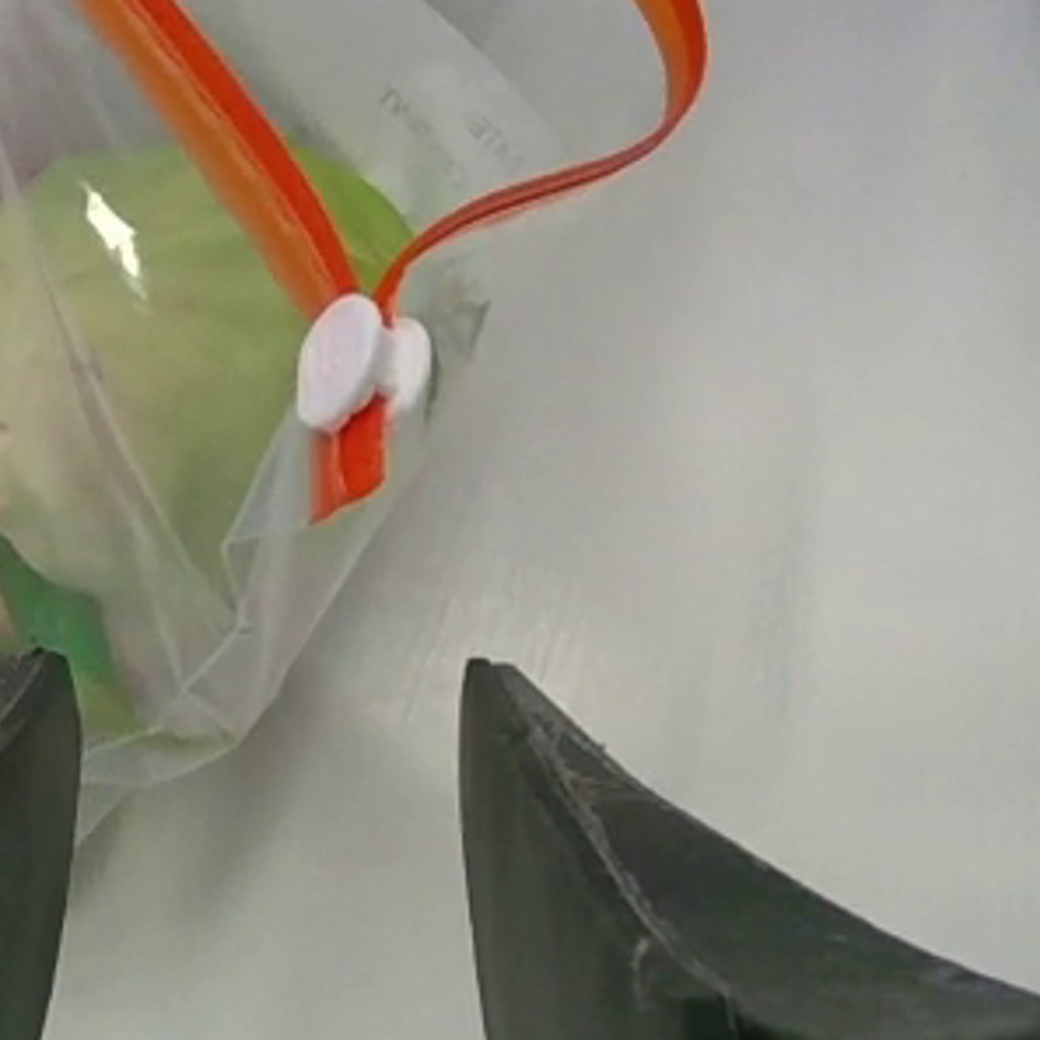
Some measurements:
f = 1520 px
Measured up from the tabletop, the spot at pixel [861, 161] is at 0.0 cm.
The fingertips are 19.7 cm off the tabletop.
